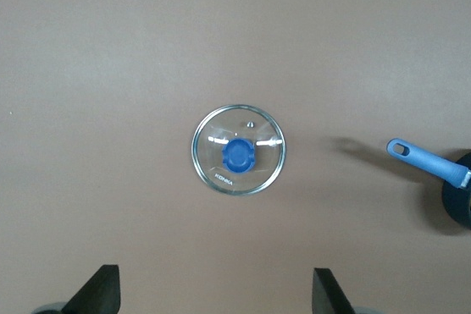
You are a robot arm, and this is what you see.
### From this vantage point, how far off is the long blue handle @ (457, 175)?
54.1 centimeters

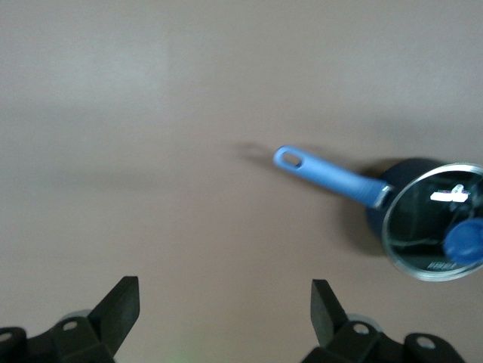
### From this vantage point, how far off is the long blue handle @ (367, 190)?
38.7 centimeters

